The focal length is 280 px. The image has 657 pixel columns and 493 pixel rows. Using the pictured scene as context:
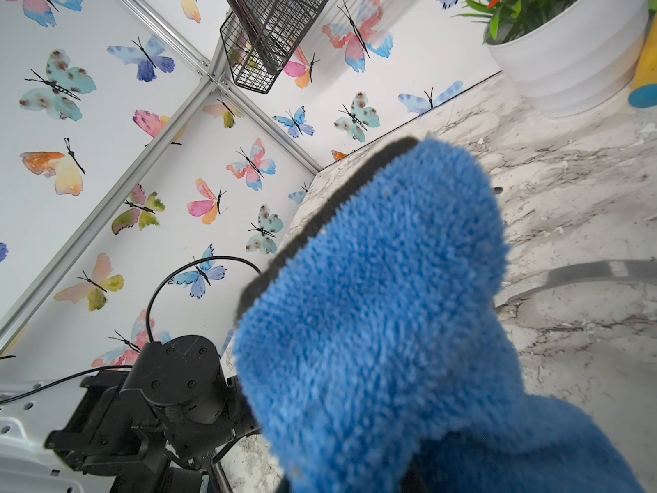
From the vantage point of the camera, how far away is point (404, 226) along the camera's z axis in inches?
2.14

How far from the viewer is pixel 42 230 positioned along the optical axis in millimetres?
622

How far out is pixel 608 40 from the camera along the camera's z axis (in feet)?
0.76

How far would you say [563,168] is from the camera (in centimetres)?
27.6

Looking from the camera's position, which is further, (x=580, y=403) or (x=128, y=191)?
(x=128, y=191)

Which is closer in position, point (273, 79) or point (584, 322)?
point (584, 322)

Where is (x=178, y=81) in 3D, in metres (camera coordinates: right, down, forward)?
(-0.408, -0.420, 0.767)

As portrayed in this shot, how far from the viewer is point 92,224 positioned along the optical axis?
62.6 centimetres

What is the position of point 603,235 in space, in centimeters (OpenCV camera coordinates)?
(23.2, -0.9, 22.1)

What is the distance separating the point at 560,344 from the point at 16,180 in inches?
37.25

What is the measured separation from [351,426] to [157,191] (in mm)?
833

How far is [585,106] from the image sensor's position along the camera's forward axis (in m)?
0.28

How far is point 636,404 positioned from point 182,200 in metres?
0.87

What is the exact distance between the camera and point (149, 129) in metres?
0.73

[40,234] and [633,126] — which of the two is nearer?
[633,126]

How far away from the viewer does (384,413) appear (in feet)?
0.17

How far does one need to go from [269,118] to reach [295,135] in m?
0.09
